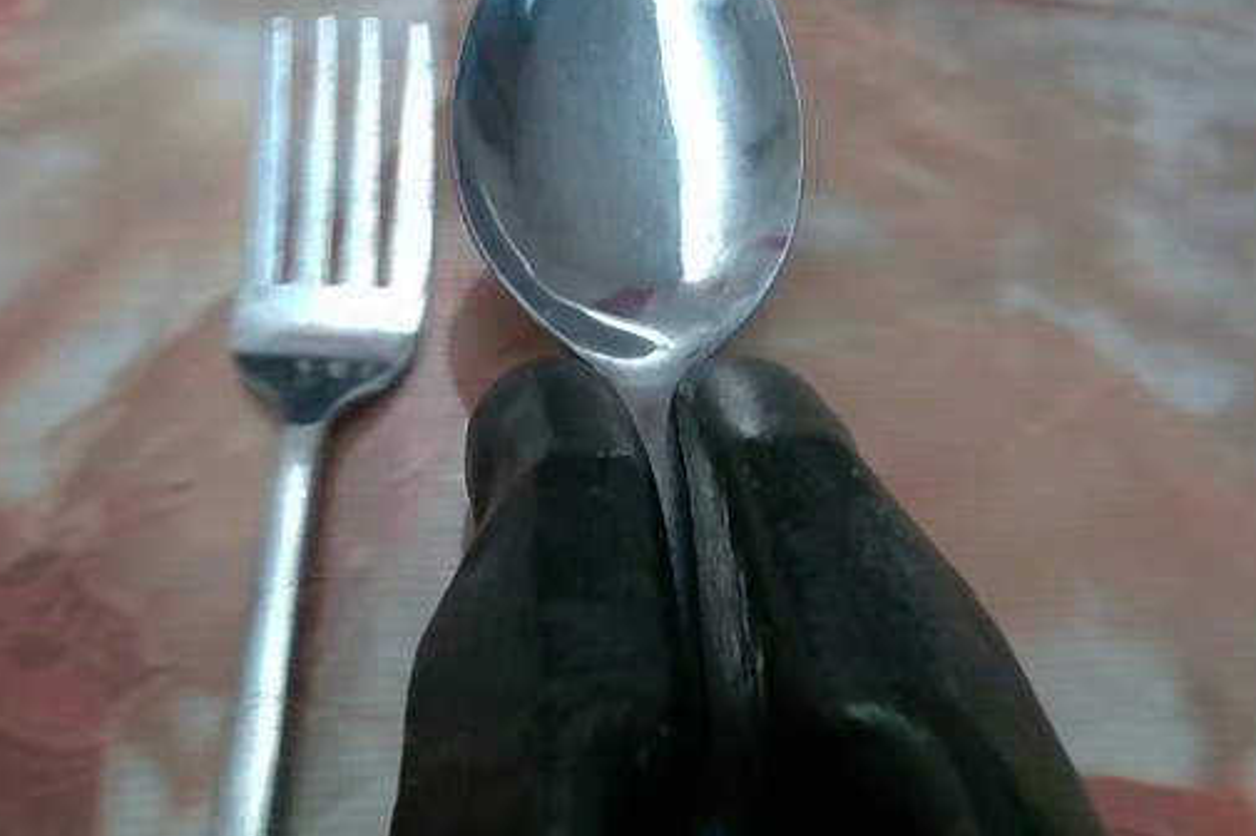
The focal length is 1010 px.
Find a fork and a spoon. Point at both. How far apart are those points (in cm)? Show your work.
Fork: pixel (329, 312), depth ≈ 11.8 cm
Spoon: pixel (628, 108), depth ≈ 12.0 cm
Difference in the image plane ≈ 4.3 cm
Depth difference = 12.0 - 11.8 = 0.2 cm
Distance = sqrt(difference in the image plane^2 + depth difference^2) = sqrt(4.3^2 + 0.2^2) = 4.3 cm
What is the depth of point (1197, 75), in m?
0.153
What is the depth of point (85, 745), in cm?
9.6
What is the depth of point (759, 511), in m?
0.068
